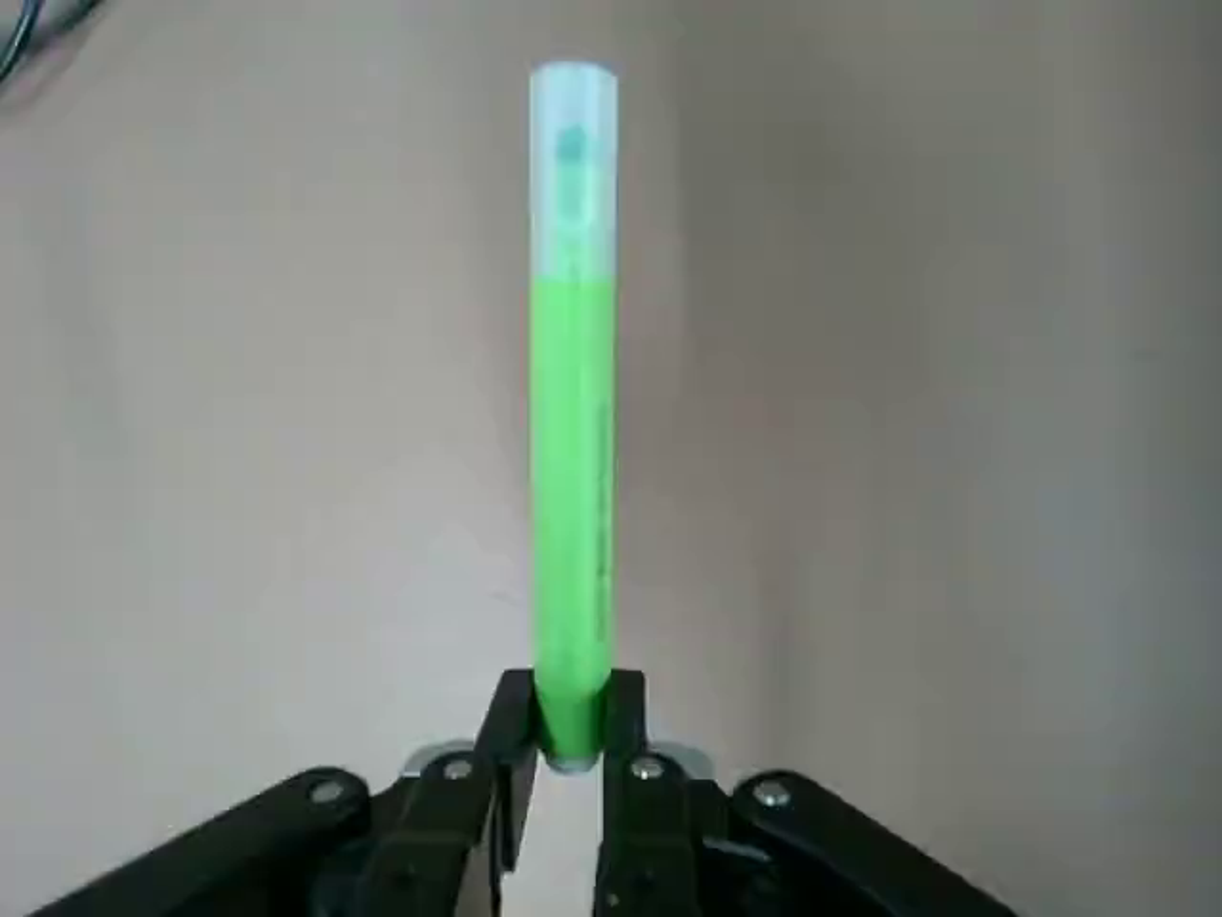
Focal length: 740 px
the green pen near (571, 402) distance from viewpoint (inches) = 5.2
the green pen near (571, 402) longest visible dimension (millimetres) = 127
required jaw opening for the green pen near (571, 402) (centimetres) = 1.6
